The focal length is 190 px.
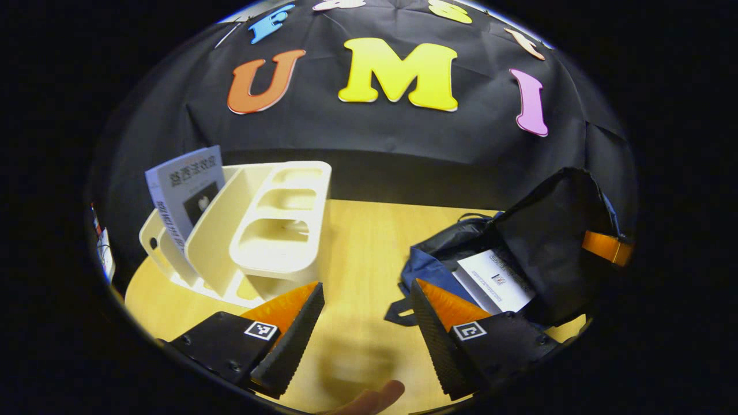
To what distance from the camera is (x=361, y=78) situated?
394 millimetres

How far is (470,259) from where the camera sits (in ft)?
0.933

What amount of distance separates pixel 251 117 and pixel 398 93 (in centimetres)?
47.7

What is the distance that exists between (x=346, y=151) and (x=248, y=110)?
40.1 centimetres

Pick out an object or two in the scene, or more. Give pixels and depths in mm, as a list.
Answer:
- bookshelf [259,230]: 199 mm

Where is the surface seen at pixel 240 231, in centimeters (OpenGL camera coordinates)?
(-15.5, -3.0, -18.2)

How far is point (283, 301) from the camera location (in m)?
0.100

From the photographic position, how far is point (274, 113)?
1.468 feet

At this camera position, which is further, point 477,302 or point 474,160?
point 474,160

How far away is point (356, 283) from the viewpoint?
29.3 centimetres

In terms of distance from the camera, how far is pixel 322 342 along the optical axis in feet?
0.597

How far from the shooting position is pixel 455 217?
53.5cm

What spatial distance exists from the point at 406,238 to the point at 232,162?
2.155ft

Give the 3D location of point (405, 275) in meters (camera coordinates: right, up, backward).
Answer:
(0.064, -0.131, -0.296)

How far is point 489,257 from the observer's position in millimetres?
287

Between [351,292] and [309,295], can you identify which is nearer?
[309,295]

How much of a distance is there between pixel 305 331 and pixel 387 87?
582 mm

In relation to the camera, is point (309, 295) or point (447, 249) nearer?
point (309, 295)
